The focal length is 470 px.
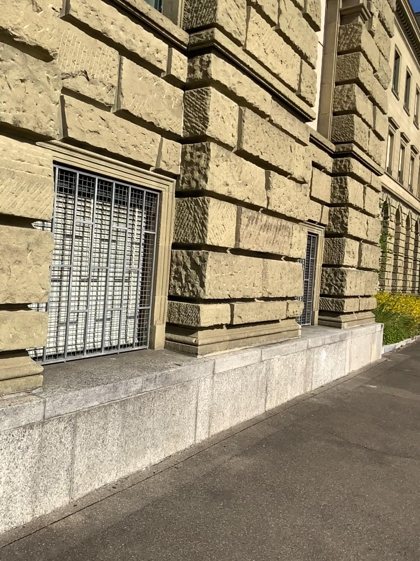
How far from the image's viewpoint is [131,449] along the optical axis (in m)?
3.46

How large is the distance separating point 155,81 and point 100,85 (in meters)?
0.69

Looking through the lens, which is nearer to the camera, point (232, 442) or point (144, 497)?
point (144, 497)

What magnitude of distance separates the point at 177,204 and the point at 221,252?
642 millimetres

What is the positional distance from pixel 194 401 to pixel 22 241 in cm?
217

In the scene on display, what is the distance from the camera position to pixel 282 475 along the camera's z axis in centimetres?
363

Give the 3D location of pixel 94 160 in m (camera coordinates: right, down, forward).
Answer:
(-0.91, -0.90, 3.69)

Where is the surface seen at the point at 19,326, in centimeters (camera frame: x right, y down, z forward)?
(-112, 31, 275)

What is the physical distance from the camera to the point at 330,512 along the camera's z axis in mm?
3146

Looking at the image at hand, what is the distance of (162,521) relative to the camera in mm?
2859

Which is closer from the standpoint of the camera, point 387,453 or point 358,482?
point 358,482

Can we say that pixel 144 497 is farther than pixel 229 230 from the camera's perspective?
No

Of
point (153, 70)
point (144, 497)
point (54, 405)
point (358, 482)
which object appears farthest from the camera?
point (153, 70)

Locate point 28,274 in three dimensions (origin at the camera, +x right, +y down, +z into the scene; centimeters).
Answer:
(-107, 0, 276)

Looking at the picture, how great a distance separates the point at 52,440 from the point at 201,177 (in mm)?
2725

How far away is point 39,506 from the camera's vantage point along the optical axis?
111 inches

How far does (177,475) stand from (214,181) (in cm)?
266

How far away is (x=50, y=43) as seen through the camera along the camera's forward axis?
3014 mm

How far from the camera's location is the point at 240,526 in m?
2.89

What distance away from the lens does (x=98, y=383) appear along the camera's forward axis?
3.21 m

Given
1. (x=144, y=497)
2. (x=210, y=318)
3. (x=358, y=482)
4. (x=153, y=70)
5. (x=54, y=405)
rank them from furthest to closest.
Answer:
1. (x=210, y=318)
2. (x=153, y=70)
3. (x=358, y=482)
4. (x=144, y=497)
5. (x=54, y=405)

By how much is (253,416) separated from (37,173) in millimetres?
3316

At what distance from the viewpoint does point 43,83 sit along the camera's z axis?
2.83 meters
